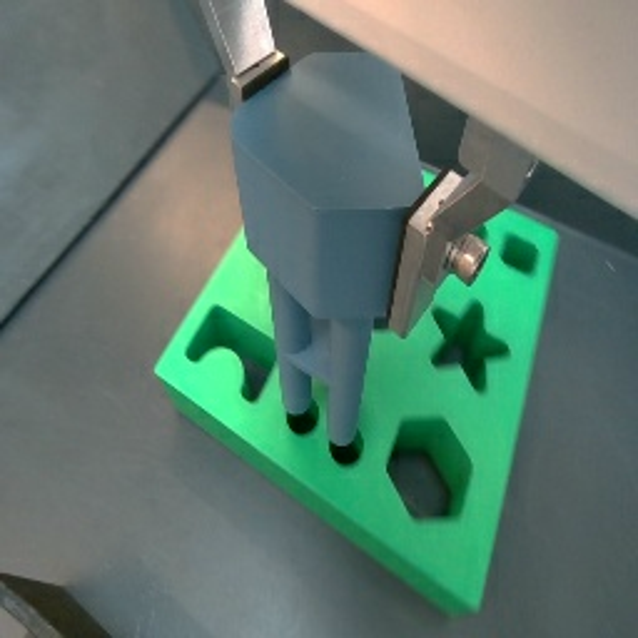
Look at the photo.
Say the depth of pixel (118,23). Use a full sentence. The camera is separated from pixel (118,23) by 40.8cm.
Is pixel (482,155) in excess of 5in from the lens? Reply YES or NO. NO
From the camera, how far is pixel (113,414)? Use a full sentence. The estimated depth of pixel (113,414) from the camera is 30.5cm.
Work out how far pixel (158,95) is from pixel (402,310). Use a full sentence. The estimated distance from pixel (402,310) to pixel (158,95) is 41.1cm.
